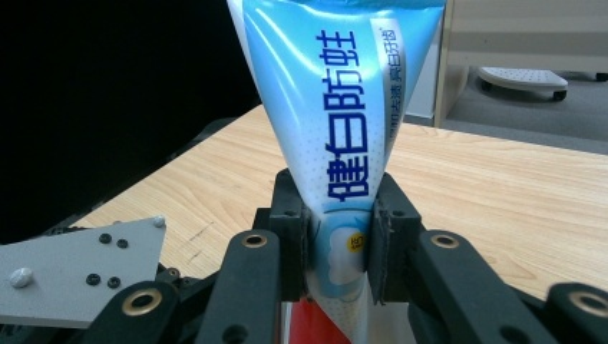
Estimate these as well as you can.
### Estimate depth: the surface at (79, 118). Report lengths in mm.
1114 mm.

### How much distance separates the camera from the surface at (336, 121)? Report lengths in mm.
76 mm.

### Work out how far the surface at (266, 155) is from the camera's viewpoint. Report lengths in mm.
407 mm.

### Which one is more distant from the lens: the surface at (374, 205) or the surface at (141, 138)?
The surface at (141, 138).

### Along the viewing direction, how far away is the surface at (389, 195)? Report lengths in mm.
84 mm.

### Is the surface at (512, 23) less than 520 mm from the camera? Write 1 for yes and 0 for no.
0

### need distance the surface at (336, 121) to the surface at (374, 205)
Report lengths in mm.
25 mm.

